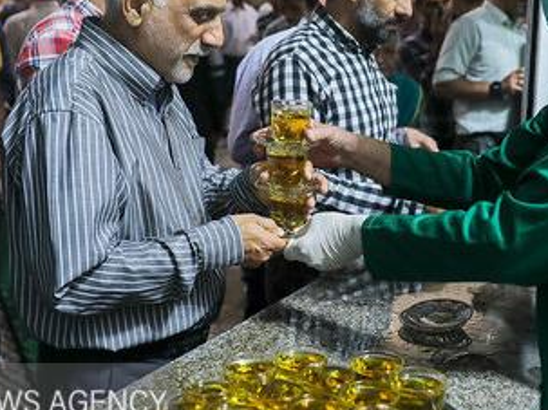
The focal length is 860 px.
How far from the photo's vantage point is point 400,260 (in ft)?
5.10

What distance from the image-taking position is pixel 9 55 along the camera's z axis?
5825 millimetres

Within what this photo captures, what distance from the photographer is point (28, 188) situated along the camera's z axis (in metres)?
1.80

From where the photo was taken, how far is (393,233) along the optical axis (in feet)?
5.11

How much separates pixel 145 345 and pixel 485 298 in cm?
85

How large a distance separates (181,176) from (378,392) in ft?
2.67

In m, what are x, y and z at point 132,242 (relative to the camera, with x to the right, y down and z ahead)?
(-0.29, 0.08, 1.81)

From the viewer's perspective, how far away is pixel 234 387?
1.47 meters

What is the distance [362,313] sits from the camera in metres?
2.00

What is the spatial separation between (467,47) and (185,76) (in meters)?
3.30

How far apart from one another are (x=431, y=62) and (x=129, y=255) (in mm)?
4928

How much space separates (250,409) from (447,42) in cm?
405

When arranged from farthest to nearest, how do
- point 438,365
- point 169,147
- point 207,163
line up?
1. point 207,163
2. point 169,147
3. point 438,365

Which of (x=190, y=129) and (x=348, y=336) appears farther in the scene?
(x=190, y=129)

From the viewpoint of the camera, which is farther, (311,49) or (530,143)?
(311,49)

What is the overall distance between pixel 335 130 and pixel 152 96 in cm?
43

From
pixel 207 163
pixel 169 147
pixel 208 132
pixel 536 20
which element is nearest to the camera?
pixel 169 147

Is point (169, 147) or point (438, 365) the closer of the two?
point (438, 365)

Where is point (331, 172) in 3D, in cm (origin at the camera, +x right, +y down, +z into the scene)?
(18, -10, 263)

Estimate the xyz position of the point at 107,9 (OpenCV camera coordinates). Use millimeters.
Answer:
(-367, -433, 1936)

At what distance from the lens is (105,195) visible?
1.76m

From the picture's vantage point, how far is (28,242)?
1.86m

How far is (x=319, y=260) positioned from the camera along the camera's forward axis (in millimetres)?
1785
